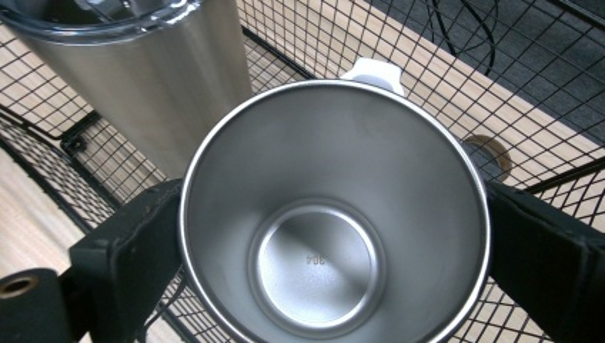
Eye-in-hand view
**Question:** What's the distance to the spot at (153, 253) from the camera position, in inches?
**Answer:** 2.7

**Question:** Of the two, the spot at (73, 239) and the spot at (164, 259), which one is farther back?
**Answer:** spot at (73, 239)

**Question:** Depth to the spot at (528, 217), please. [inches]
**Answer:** 2.7

